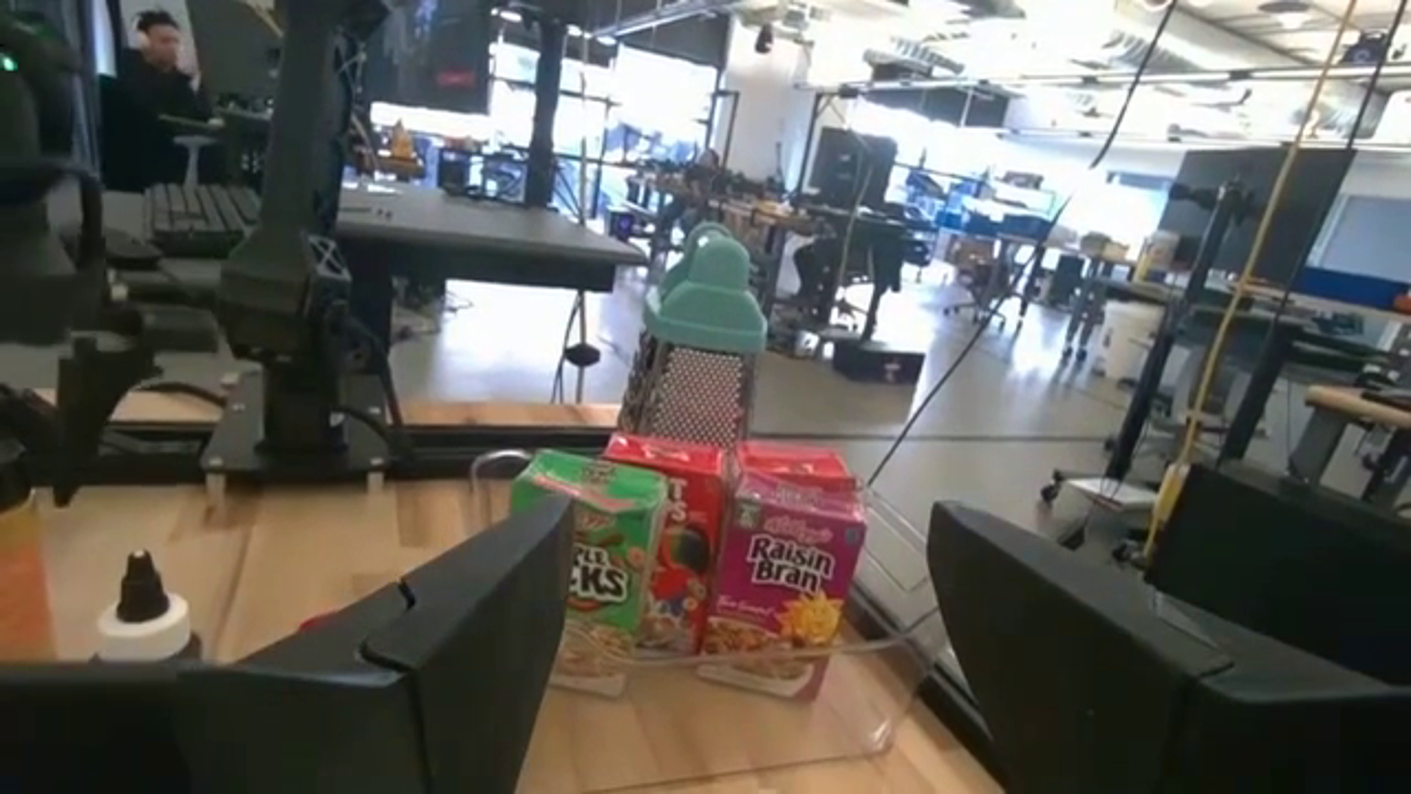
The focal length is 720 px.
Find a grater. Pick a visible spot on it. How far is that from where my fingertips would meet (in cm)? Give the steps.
Where the fingertips would meet: at (768, 522), depth ≈ 10.9 cm
Grater: at (695, 360), depth ≈ 47.0 cm
Forward = object depth - fingertip depth = 47.0 - 10.9 = 36.1 cm
Right of the fingertips ≈ -1.3 cm
Down from the fingertips ≈ -4.5 cm
Straight-line distance = sqrt(forward^2 + right^2 + down^2) = sqrt(36.1^2 + (-1.3)^2 + (-4.5)^2) = 36.4 cm
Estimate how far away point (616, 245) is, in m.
1.092
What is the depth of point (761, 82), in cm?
481.0
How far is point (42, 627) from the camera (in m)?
0.346
